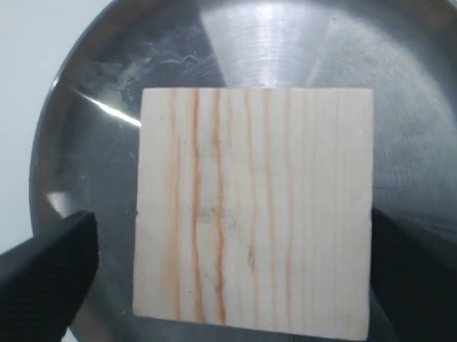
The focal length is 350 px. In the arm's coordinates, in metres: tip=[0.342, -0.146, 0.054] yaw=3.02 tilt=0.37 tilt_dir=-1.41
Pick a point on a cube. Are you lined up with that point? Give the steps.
Cube: at (257, 200)
Going straight down, the gripper lands at: (232, 248)
Gap right in the image ≈ 0.009 m
Gap up in the image ≈ 0.016 m
Image right, in the arm's axes = (cos(yaw), sin(yaw)) = (cos(3.02), sin(3.02)) = (-0.993, 0.121)
Image up, in the arm's axes = (-sin(yaw), cos(yaw)) = (-0.121, -0.993)
Move = gap right × image right + gap up × image up = 0.009 × (-0.993, 0.121) + 0.016 × (-0.121, -0.993) = (-0.011, -0.015) m
Target = tip + move = (0.342, -0.146) + (-0.011, -0.015) = (0.331, -0.161) m
Length of the move = √((-0.011)² + (-0.015)²) = 0.019 m
Lined up (within 0.02 m)? 0.019 < 0.02, so yes
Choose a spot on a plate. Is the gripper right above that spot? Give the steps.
Plate: at (285, 43)
Going straight down, the gripper lands at: (232, 248)
Gap right in the image ≈ 0.023 m
Gap up in the image ≈ 0.092 m
Image right, in the arm's axes = (cos(yaw), sin(yaw)) = (cos(3.02), sin(3.02)) = (-0.993, 0.121)
Image up, in the arm's axes = (-sin(yaw), cos(yaw)) = (-0.121, -0.993)
Move = gap right × image right + gap up × image up = 0.023 × (-0.993, 0.121) + 0.092 × (-0.121, -0.993) = (-0.034, -0.089) m
Target = tip + move = (0.342, -0.146) + (-0.034, -0.089) = (0.308, -0.235) m
Length of the move = √((-0.034)² + (-0.089)²) = 0.095 m
Lined up (within 0.02 m)? 0.095 ≥ 0.02, so no
